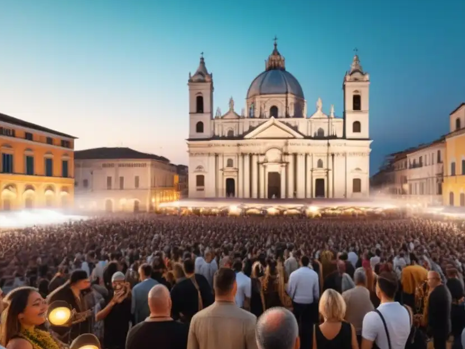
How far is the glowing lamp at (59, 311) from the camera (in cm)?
378.5
